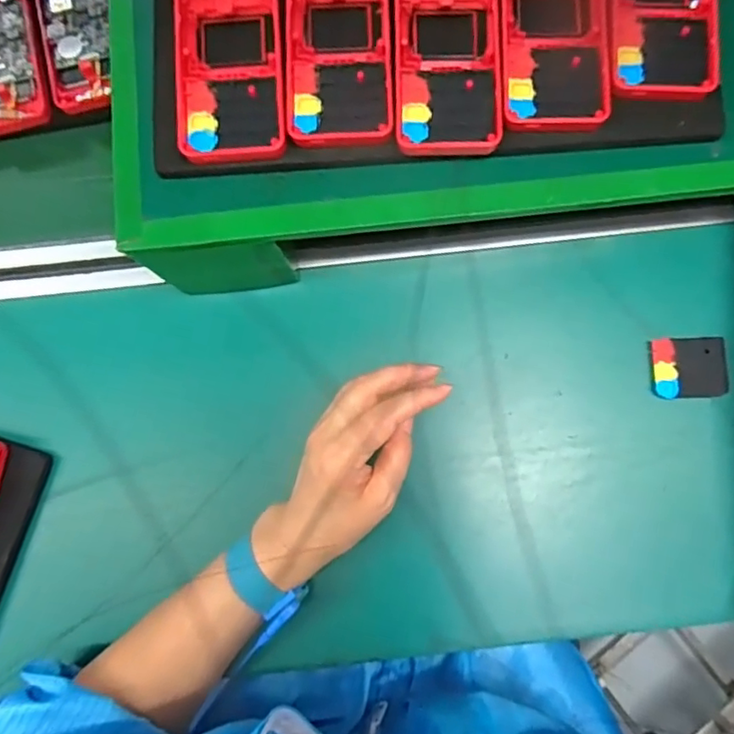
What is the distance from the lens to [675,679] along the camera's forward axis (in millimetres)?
1078

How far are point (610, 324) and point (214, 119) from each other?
31.7cm

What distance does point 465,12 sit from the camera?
0.35 metres

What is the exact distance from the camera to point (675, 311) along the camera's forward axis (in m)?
0.43

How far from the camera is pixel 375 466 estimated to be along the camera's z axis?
36.3 centimetres

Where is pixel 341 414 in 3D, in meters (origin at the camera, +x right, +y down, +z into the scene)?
(-0.014, 0.030, 0.354)

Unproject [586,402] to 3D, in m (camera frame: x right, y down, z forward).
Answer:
(0.170, 0.027, 0.424)

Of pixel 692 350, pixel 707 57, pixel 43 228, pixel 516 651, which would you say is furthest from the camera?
pixel 43 228

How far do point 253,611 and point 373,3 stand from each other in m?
0.40

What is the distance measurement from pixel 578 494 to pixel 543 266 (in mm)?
179

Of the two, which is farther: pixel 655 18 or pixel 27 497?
pixel 27 497

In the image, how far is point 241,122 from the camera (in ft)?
1.15

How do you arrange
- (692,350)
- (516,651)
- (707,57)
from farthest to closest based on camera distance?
(516,651) → (692,350) → (707,57)

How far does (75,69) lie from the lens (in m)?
0.50

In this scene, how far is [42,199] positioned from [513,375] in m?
0.45

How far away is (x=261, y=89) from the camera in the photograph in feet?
1.14

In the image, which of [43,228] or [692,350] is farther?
[43,228]

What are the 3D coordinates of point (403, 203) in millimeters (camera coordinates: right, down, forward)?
(24, -99, 345)

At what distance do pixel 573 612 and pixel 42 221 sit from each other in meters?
0.57

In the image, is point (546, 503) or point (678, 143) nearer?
point (678, 143)

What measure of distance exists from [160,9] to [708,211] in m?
0.42

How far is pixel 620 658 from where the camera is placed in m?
0.99

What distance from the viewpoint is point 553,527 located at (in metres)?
0.42
